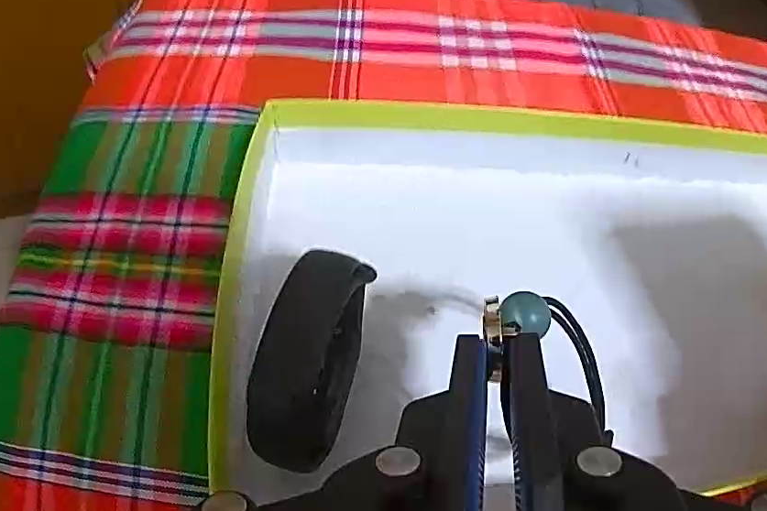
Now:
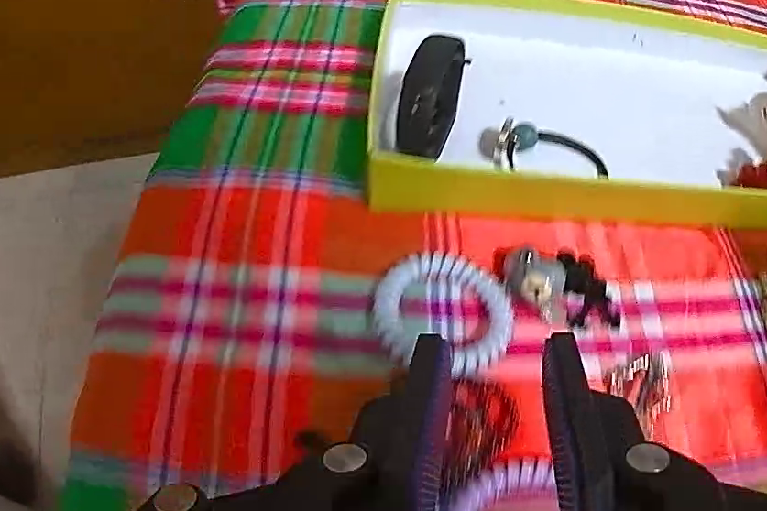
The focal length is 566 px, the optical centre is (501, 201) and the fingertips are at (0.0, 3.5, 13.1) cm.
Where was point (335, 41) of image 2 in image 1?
[188, 192]
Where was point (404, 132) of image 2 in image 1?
[265, 437]
